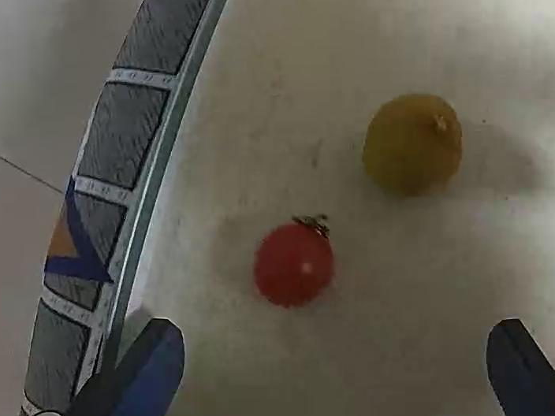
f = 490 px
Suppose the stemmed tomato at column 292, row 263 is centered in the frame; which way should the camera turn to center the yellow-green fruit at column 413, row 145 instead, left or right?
right

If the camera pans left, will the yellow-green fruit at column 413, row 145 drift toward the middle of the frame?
no

